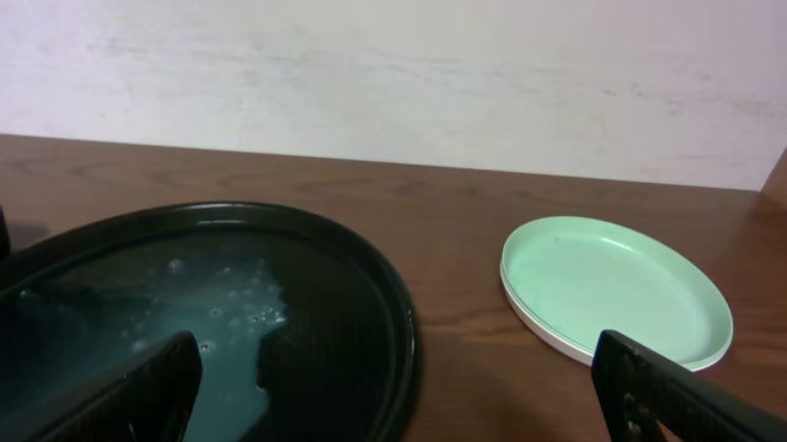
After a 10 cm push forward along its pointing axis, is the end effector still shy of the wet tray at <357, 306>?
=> yes
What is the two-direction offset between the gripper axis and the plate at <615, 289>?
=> right by 21.2 cm, down by 14.5 cm
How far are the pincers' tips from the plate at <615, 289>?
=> 35.4 cm
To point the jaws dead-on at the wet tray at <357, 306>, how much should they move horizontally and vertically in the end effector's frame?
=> left by 3.0 cm, down by 14.1 cm
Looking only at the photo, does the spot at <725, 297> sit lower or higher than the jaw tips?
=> higher
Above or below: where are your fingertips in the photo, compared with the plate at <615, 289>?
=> below
